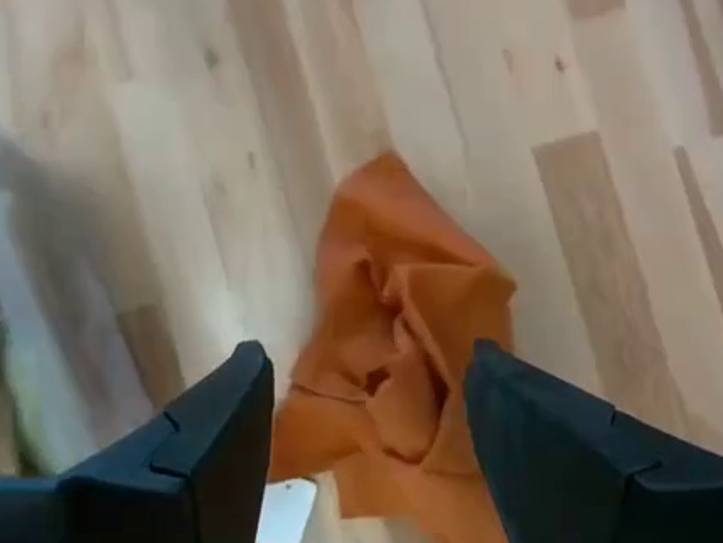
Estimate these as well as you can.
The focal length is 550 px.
Operator: If I'm looking through this camera, how far away is the surface at (329, 354)?
[1] 0.217m
[2] 0.335m
Robot: 2
Operator: Please tell me the depth of the surface at (717, 2) as seen from the camera.
[1] 0.669m
[2] 0.387m
Robot: 2
Operator: Tell me the distance from the camera to the surface at (720, 333).
[1] 0.176m
[2] 0.082m
[3] 0.377m
[4] 0.806m
Robot: 3
Operator: I want the one farther from the camera, the surface at (604, 73) or the surface at (243, 444).
[1] the surface at (604, 73)
[2] the surface at (243, 444)
Robot: 1
Operator: please estimate depth for the surface at (435, 2)
[1] 0.820m
[2] 0.374m
[3] 1.802m
[4] 0.170m
Robot: 2
Operator: Tell me if the surface at (383, 231) is nearer to the camera than 0.49m.
[1] Yes
[2] No
Robot: 1
